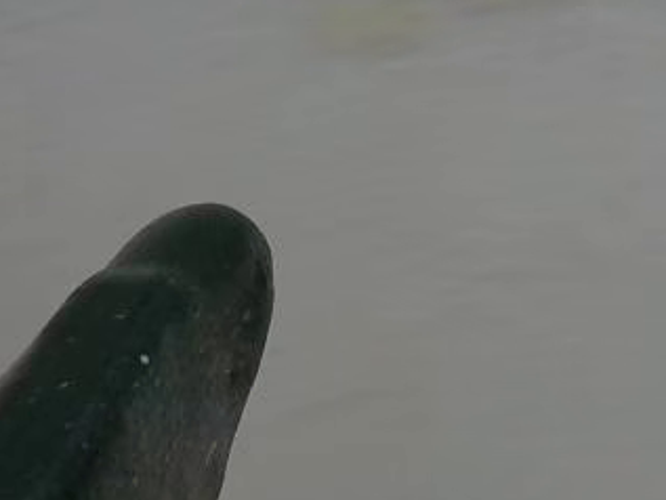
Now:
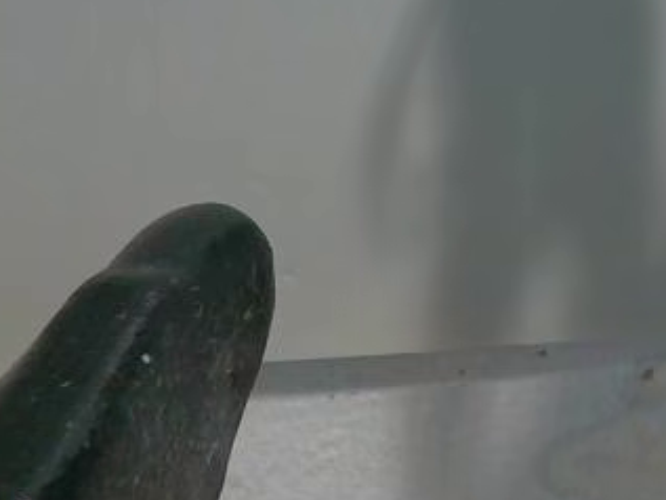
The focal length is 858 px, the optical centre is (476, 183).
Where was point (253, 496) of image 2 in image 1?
[614, 116]
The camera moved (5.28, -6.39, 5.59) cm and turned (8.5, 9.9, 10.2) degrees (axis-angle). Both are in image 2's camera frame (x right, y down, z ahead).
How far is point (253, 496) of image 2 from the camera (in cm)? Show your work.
Match in image 1: (614, 116)
Lens distortion: small
Corrected for the turn = (614, 116) rotated by (-8.5, -9.9, -10.2) degrees = (462, 233)
Shift in y = 233 - 496 = -263 px
Pixels from centre = 233 - 183 = 50 px
Depth = (focal length * move down - pixels from centre * move ahead) / shift = (858 * (-6.39) - 50 * 5.59) / (-263) = (-5482.62 - 279.5) / (-263) = -5762.12 / (-263) = 21.9 cm
